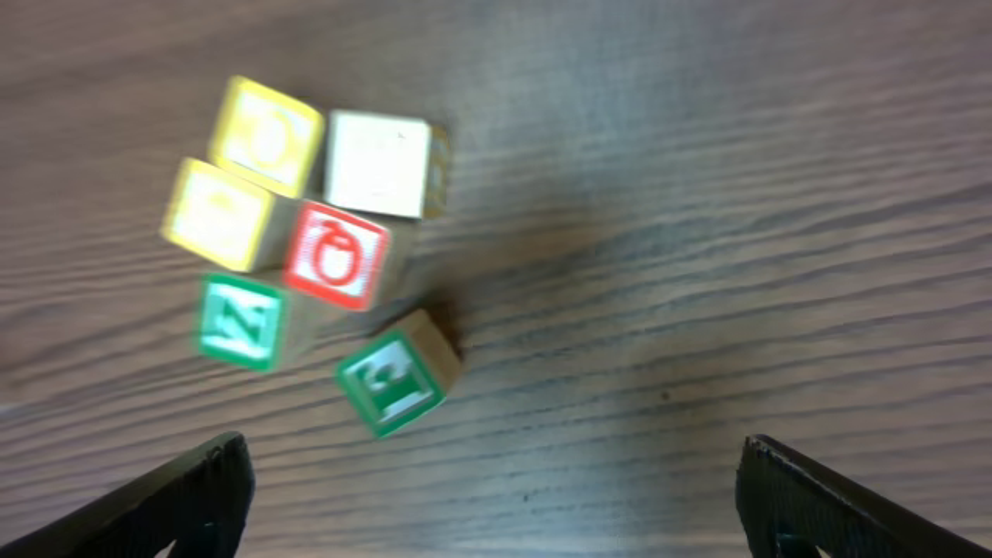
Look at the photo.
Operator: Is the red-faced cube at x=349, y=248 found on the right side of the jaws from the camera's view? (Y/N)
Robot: N
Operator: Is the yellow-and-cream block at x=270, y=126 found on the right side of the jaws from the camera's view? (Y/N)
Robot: N
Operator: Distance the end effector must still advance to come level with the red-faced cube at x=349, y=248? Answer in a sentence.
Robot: For the fingertips to be even with the red-faced cube at x=349, y=248, the arm must advance 8.2 cm.
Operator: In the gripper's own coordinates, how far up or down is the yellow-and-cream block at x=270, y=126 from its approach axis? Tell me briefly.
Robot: Go 4.8 cm up.
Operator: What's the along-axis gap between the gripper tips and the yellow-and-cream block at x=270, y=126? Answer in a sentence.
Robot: The approach depth from the fingertips to the yellow-and-cream block at x=270, y=126 is about 9.6 cm.
